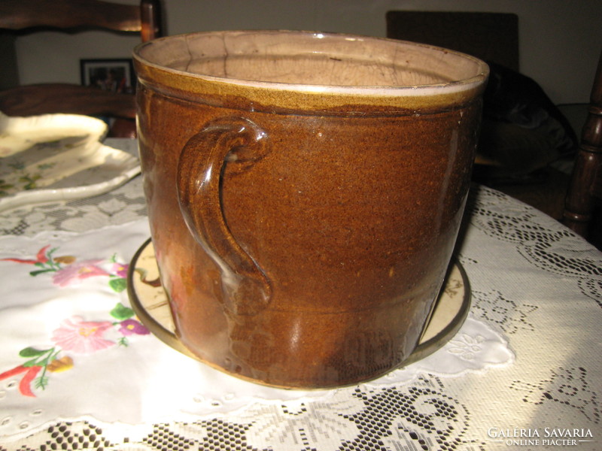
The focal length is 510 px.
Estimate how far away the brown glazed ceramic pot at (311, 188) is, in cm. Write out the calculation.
Edge pixels: (311, 33), (311, 388)
Real size ≈ 21.8 cm
Apparent size = 388 - 33 = 355 px
Distance = focal length × real size / apparent size = 510 × 21.8 / 355 = 31.3 cm
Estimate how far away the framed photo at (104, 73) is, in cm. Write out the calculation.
Edge pixels: (80, 75), (134, 75)
Real size ≈ 24.9 cm
Apparent size = 134 - 80 = 54 px
Distance = focal length × real size / apparent size = 510 × 24.9 / 54 = 235.2 cm
